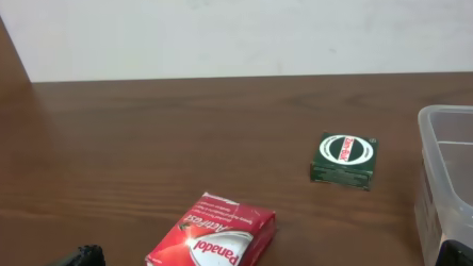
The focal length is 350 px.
is the red Panadol box at (212, 254) left of my fingertips? Return a boolean.
true
Tell me whether the round label at (346, 159) needs to go down or up in the image to reach the red Panadol box at (212, 254).
down
So, are my fingers currently right of the round label at (346, 159)? Return a boolean.
false
